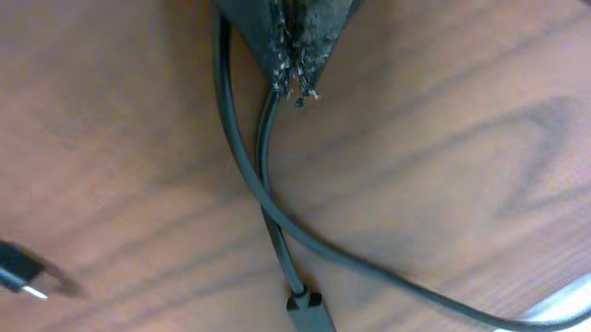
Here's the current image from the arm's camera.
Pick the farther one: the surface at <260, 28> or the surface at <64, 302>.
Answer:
The surface at <64, 302>.
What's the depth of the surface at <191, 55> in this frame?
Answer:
Approximately 0.097m.
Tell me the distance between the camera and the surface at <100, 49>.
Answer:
Approximately 0.092m.
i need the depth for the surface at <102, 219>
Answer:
Approximately 0.106m.
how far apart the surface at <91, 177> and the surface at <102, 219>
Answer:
Approximately 0.016m.
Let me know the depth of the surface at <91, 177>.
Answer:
Approximately 0.102m.
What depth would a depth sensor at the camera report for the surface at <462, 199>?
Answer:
Approximately 0.131m.
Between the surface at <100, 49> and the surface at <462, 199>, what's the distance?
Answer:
Approximately 0.148m.
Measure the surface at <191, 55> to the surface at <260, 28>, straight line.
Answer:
Approximately 0.043m.
